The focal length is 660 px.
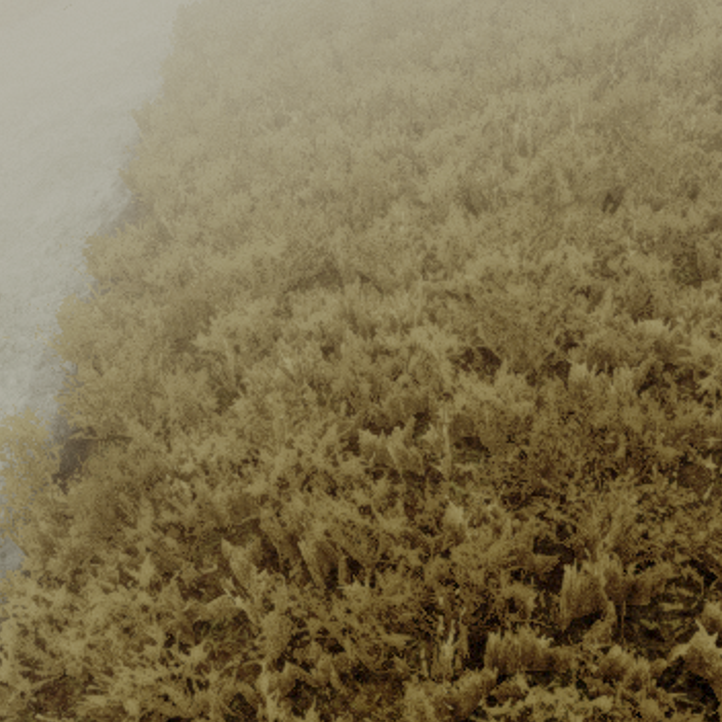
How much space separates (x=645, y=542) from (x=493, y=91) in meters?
5.42

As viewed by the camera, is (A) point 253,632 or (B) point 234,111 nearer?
(A) point 253,632

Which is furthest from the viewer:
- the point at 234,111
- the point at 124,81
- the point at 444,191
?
the point at 124,81

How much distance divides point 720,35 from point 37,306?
7.38 metres

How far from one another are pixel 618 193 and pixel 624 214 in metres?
1.28

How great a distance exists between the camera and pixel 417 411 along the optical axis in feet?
15.7

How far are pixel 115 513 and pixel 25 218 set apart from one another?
25.2ft

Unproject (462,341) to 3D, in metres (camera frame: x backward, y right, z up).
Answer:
(-4.92, 0.68, 0.10)

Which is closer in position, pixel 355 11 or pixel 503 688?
pixel 503 688

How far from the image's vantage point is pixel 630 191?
586 centimetres

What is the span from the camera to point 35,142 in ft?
43.7

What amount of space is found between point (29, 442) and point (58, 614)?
183cm

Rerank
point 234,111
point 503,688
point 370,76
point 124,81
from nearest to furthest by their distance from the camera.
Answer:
point 503,688 → point 370,76 → point 234,111 → point 124,81

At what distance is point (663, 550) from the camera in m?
3.21

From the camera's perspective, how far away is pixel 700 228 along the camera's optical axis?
5.48 meters

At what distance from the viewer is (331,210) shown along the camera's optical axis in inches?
278

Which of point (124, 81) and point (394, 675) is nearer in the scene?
point (394, 675)

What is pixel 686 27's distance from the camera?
7.94 metres

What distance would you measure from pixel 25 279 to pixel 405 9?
6728mm

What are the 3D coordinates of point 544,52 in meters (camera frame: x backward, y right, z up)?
(-7.93, 1.83, 3.15)

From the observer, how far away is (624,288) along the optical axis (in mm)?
4949

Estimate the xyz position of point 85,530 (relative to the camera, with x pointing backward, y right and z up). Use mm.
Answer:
(-3769, -1717, -1052)

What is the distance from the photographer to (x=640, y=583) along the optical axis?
10.7 ft
